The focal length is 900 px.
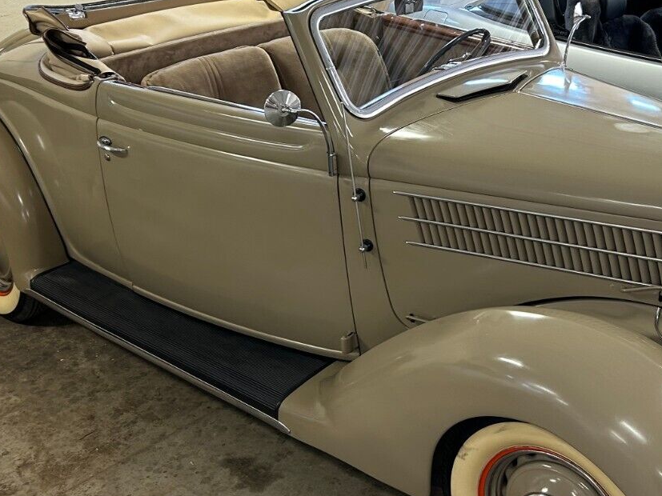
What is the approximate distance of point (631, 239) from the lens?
2421 mm

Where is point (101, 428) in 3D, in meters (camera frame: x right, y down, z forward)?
(-0.84, 0.66, 3.50)

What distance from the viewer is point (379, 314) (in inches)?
115

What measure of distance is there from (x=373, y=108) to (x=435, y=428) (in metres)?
1.01

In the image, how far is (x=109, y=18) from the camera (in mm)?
4164

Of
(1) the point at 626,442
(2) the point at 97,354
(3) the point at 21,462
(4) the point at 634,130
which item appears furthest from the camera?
(2) the point at 97,354

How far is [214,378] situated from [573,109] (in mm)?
1484

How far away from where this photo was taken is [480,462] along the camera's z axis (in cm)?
239

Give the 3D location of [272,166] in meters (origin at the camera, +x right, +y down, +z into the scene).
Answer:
(-0.19, -0.27, 2.97)

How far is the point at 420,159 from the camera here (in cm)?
268

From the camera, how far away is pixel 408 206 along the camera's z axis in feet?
8.96

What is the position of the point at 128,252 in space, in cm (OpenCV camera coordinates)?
(-79, 1, 367)

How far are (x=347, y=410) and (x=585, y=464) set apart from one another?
0.74 meters

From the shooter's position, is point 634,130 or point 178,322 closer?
point 634,130

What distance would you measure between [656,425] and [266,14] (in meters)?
2.90

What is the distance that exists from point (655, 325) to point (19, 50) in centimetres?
309

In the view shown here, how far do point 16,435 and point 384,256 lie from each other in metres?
1.61

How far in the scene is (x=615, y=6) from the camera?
4305 millimetres

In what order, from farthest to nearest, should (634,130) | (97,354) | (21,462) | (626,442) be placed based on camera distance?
1. (97,354)
2. (21,462)
3. (634,130)
4. (626,442)

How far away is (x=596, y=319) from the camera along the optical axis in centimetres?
230

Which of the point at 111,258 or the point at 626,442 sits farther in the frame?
the point at 111,258

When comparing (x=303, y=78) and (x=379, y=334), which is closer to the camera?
(x=379, y=334)

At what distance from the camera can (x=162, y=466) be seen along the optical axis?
326cm
